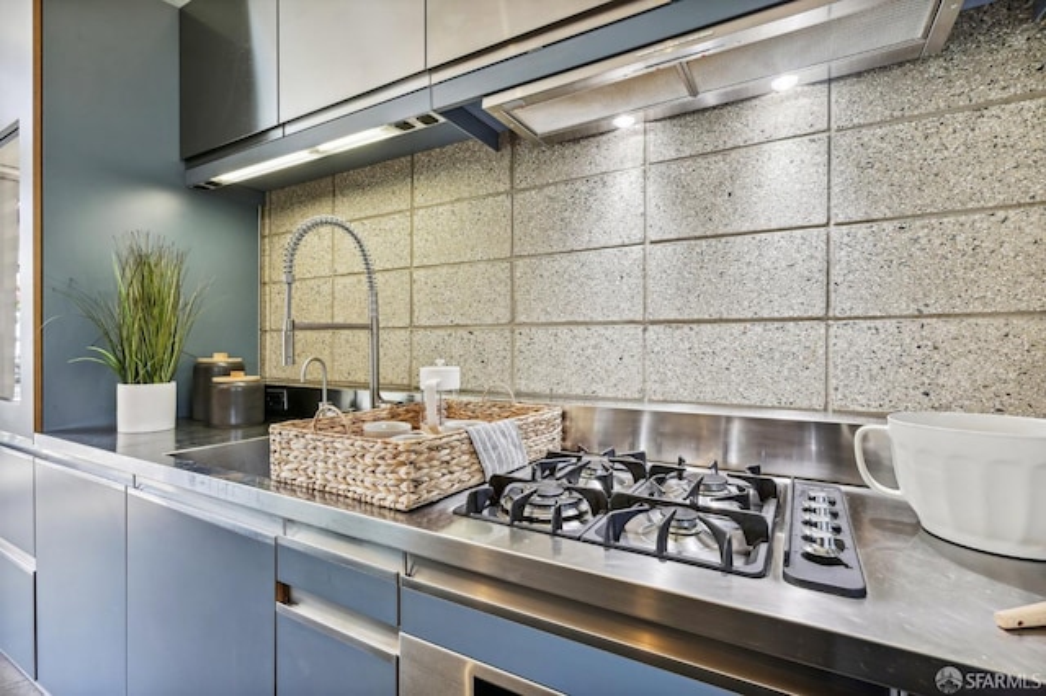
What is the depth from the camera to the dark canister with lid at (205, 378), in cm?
180.7
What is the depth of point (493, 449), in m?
1.001
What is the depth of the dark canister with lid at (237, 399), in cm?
166.9
